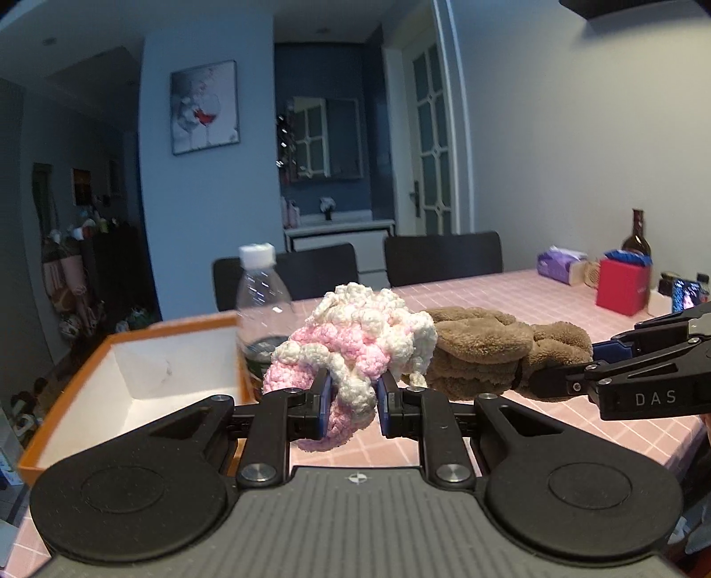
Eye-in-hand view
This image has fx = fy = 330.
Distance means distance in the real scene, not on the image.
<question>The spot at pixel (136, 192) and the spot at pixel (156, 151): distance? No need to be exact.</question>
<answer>2.3 meters.</answer>
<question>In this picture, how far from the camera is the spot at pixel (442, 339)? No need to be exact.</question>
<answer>0.2 meters.</answer>
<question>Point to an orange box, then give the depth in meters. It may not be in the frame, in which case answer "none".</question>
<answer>(133, 374), 0.4 meters</answer>
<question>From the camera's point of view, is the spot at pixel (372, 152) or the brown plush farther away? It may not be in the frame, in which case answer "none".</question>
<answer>The spot at pixel (372, 152).</answer>
